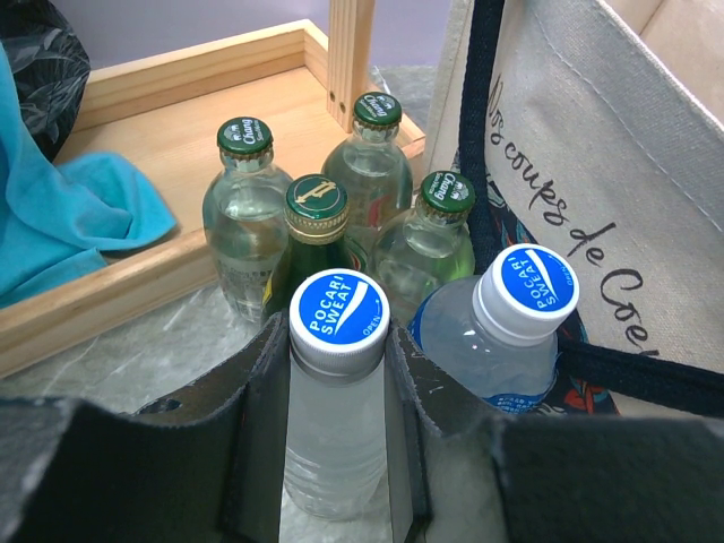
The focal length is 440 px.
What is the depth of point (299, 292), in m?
0.136
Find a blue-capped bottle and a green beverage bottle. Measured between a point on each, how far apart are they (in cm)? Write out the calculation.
Blue-capped bottle: at (496, 345), depth ≈ 15.8 cm
Green beverage bottle: at (423, 248), depth ≈ 23.7 cm
Offset in the image plane ≈ 4.2 cm
Depth offset = 23.7 - 15.8 = 7.9 cm
Straight-line distance = sqrt(offset in the image plane^2 + depth offset^2) = sqrt(4.2^2 + 7.9^2) = 8.9 cm
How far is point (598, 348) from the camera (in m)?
0.170
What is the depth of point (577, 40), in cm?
15.7
